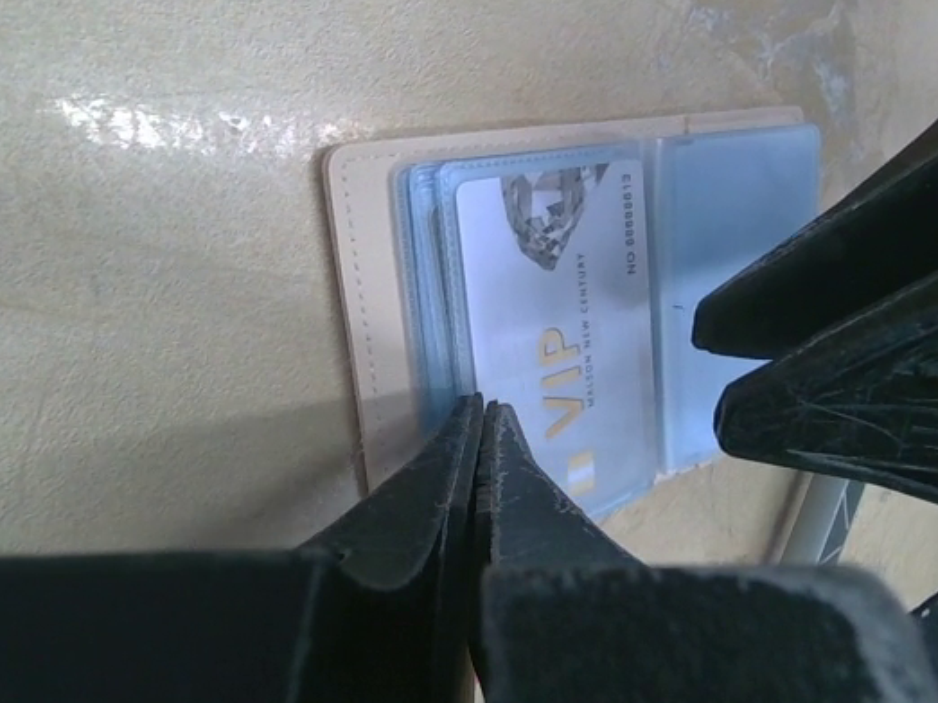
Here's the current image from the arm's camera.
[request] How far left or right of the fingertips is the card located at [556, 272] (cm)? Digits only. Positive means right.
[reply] 1.6
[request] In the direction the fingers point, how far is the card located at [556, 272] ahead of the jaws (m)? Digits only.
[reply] 0.033
